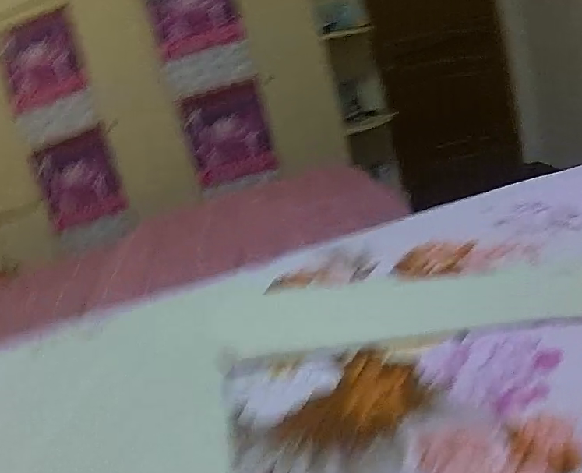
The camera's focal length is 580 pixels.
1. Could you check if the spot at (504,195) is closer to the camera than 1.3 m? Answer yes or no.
Yes
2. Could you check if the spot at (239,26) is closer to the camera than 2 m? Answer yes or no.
No
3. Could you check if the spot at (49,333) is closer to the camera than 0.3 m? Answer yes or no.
No
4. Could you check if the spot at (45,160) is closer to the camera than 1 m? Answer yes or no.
No
